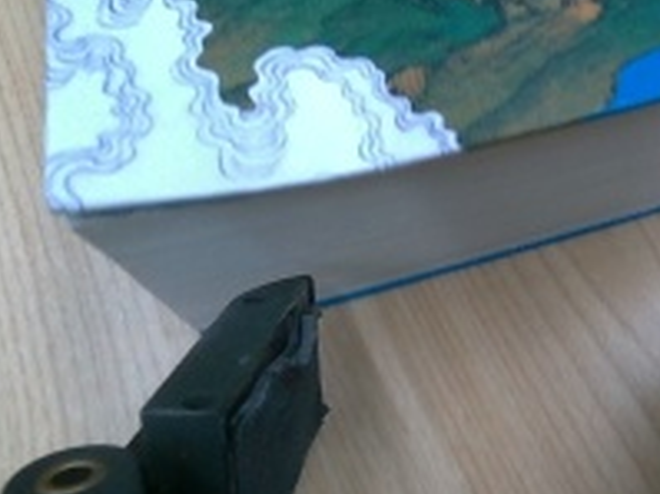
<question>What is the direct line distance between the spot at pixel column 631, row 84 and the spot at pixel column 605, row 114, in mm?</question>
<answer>5 mm.</answer>
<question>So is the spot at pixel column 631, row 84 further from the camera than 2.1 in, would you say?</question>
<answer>Yes.</answer>
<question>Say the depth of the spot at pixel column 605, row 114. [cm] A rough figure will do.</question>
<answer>8 cm.</answer>
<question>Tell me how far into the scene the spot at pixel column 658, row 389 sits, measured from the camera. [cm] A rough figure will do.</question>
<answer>10 cm.</answer>
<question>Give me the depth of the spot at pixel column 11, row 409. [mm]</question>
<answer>117 mm.</answer>
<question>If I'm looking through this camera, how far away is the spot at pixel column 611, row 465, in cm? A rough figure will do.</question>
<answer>10 cm.</answer>
